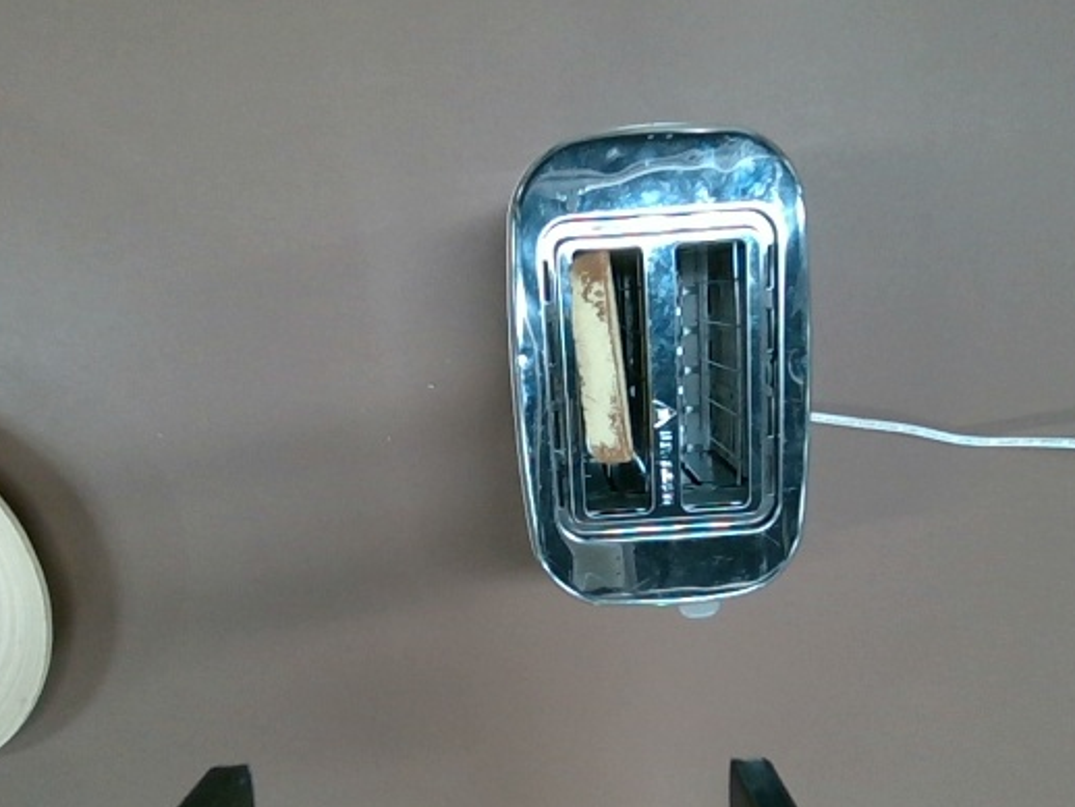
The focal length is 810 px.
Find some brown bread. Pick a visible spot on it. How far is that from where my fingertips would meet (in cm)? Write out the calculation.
Where the fingertips would meet: pixel (494, 777), depth ≈ 16.4 cm
Brown bread: pixel (594, 355), depth ≈ 41.3 cm
Ahead = object depth − fingertip depth = 41.3 − 16.4 = 24.9 cm
Right of the fingertips ≈ 3.5 cm
Down from the fingertips ≈ -12.6 cm
Straight-line distance = √(ahead² + right² + down²) = √(24.9² + 3.5² + (-12.6)²) = 28.1 cm
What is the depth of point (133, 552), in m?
0.624
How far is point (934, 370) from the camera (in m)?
0.588
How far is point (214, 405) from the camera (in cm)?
59.6
